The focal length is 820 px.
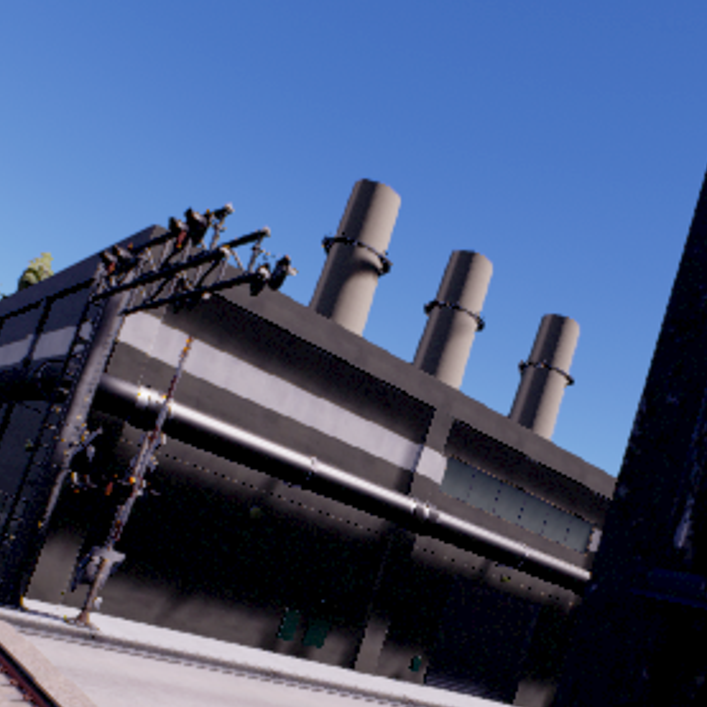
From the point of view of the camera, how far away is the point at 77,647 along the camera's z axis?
18.6m

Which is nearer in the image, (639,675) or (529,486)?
(639,675)

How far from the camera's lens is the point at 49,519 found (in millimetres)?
23001

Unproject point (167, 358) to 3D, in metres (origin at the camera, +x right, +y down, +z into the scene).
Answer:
(-5.29, 0.43, 25.26)

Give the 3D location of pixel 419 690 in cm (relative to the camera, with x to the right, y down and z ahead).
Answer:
(231, 1206, 2741)

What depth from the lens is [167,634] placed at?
76.1 feet

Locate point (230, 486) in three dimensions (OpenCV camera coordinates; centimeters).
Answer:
(-375, 432, 2591)

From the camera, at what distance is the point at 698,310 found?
4.16ft

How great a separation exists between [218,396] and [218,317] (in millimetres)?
2359

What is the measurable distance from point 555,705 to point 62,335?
103ft

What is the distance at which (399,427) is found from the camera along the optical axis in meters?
29.4

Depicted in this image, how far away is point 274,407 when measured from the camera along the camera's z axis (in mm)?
26918

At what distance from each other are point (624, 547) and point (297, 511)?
26.5 m

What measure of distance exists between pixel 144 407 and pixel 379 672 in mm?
12874

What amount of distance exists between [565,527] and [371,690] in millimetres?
13803

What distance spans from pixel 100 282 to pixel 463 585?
1737 centimetres

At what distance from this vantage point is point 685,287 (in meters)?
1.31

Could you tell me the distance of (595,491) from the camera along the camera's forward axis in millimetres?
34376

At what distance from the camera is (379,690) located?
78.3ft
